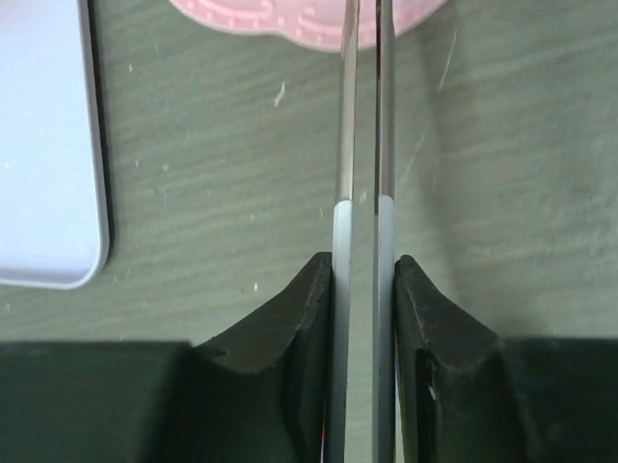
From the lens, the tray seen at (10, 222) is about 32.6 centimetres away.
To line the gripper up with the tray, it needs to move 24.8 centimetres left.
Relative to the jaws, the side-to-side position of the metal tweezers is 0.7 centimetres right.
